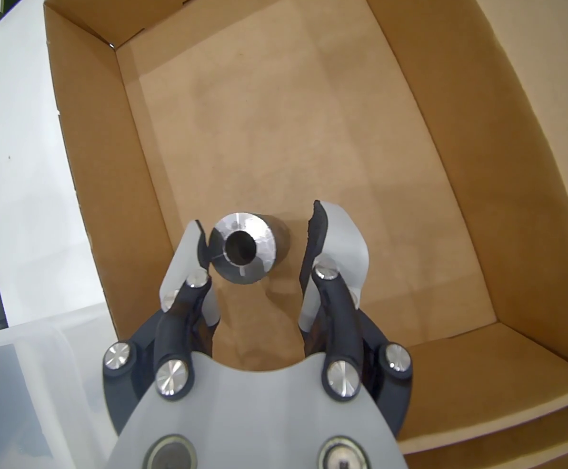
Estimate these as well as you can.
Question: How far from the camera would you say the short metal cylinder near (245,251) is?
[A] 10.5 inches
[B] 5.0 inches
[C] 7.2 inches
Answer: B

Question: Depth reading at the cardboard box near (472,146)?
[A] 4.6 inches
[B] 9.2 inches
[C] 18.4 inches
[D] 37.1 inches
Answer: A

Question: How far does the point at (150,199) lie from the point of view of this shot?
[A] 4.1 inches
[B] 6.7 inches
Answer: B

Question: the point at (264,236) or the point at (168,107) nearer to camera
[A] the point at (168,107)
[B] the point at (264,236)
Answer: B

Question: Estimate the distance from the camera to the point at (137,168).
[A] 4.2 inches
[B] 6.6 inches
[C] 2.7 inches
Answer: B

